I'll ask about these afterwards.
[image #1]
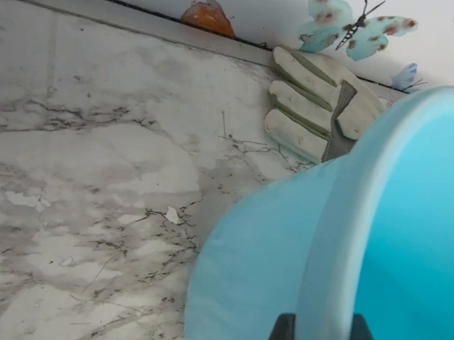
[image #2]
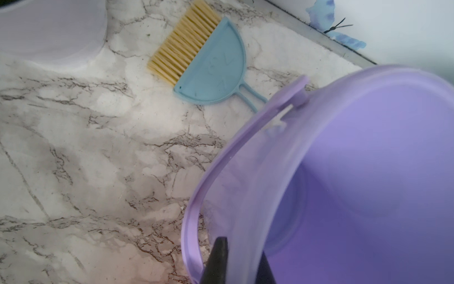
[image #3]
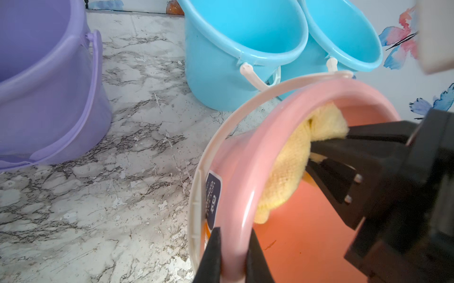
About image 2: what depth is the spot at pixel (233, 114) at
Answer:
255 mm
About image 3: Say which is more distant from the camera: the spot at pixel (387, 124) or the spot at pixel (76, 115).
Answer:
The spot at pixel (76, 115)
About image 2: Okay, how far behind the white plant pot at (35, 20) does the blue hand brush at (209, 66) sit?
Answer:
129 mm
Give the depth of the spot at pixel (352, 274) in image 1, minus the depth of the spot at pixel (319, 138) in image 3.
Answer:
-47 mm
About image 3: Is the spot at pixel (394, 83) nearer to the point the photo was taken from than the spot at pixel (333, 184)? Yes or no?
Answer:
No
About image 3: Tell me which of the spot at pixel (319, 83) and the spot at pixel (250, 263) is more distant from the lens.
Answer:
The spot at pixel (319, 83)
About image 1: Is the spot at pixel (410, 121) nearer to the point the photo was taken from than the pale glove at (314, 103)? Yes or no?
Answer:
Yes
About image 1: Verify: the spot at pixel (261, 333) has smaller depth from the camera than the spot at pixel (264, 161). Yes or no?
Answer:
Yes
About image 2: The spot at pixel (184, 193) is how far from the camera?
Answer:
237 mm
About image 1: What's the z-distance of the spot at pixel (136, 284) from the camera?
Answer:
244 mm
